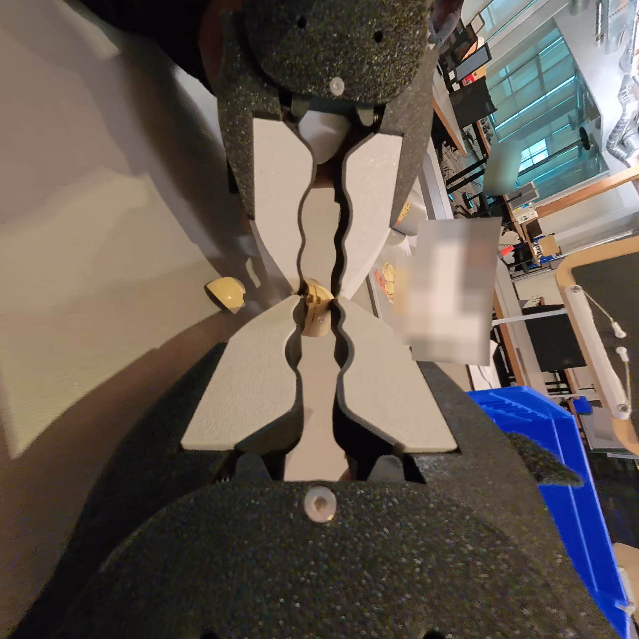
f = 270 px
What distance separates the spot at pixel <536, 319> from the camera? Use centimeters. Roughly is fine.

roughly 222 cm

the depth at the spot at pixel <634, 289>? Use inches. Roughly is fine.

roughly 17 in

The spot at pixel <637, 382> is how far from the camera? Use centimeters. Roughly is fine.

roughly 39 cm

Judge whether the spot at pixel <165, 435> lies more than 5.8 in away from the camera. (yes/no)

no

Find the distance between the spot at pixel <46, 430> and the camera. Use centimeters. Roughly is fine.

roughly 10 cm

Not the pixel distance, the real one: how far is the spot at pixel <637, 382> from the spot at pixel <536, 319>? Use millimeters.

roughly 2270 mm

